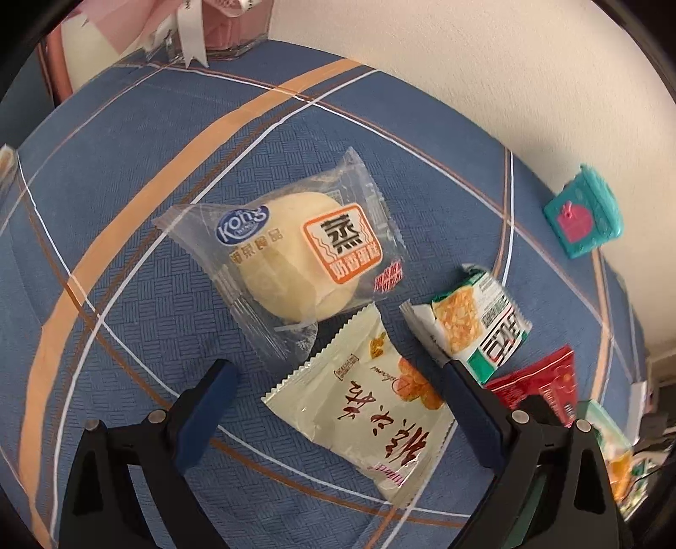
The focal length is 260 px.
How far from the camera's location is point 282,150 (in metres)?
0.15

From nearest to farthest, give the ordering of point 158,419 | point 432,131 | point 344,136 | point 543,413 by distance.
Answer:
point 158,419, point 543,413, point 344,136, point 432,131

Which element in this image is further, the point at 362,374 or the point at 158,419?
the point at 362,374

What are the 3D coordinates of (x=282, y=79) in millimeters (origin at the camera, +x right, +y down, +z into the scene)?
(-53, -206, 187)

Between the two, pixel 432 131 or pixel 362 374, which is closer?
pixel 362 374

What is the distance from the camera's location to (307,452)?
0.341ft

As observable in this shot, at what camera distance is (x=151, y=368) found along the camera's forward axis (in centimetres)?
9.8

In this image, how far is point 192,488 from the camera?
0.08 m

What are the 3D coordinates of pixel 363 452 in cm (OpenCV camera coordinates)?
(1.1, 6.9, 9.5)

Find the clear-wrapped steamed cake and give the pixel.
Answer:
(291, 258)

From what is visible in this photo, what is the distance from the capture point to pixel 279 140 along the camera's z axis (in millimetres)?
156

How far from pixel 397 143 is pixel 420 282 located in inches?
4.64

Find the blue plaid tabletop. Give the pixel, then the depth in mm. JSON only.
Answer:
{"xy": [126, 296], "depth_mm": 105}

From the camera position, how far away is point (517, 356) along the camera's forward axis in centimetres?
14.3

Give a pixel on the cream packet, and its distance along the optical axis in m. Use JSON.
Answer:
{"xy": [358, 422], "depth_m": 0.098}

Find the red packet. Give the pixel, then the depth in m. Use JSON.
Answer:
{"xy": [544, 384], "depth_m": 0.111}

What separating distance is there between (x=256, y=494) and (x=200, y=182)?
17.6 cm

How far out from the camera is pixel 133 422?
0.09 m

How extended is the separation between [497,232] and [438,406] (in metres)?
0.14

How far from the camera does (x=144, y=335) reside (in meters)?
0.10

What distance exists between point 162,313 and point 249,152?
11.4cm

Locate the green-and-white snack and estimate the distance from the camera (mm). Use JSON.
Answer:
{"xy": [477, 321], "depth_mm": 117}
